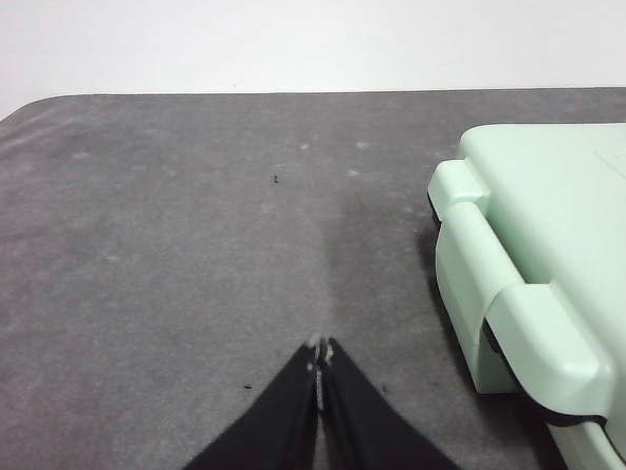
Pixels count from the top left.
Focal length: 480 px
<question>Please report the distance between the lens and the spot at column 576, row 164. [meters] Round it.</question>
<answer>0.27</answer>
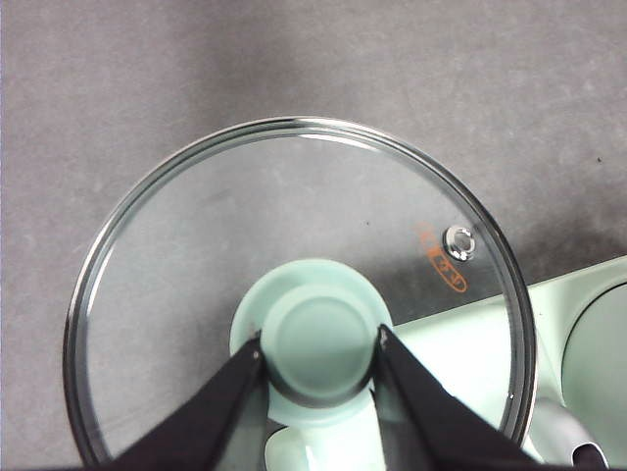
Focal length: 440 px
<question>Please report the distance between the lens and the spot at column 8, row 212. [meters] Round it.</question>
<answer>0.35</answer>
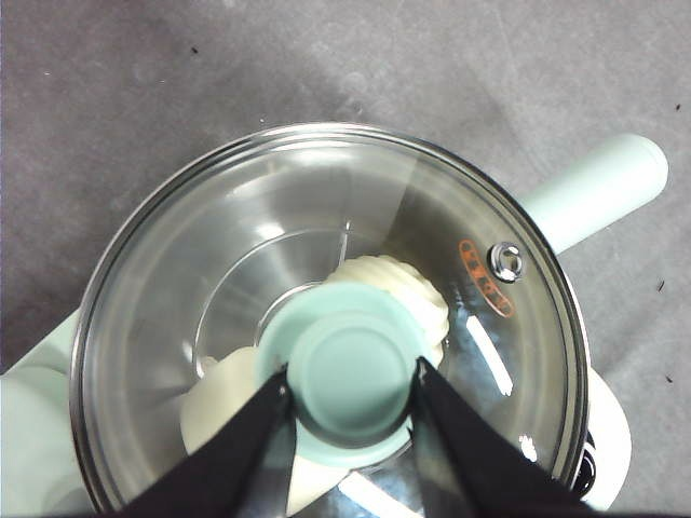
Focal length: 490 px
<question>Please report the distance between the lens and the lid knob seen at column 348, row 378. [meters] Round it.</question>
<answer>0.11</answer>
